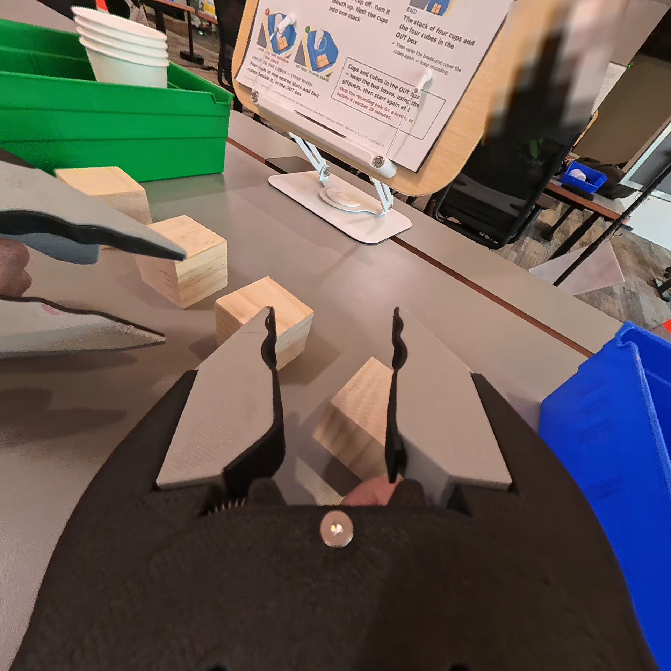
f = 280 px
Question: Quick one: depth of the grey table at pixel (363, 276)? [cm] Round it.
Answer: 36 centimeters

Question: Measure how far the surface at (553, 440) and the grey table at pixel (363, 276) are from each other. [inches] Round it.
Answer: 10 inches

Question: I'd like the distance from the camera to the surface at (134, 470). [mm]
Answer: 62 millimeters

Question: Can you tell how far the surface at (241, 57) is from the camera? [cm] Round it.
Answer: 37 centimeters

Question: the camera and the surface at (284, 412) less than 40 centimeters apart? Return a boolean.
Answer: True

